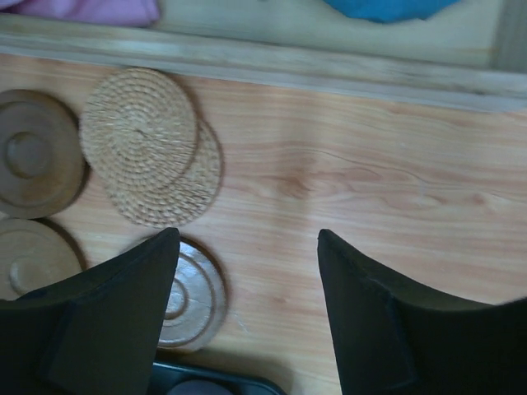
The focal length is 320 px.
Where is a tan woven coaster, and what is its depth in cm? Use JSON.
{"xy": [137, 118], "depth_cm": 26.4}
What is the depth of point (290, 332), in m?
0.281
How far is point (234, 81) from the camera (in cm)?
25.9
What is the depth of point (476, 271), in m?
0.262
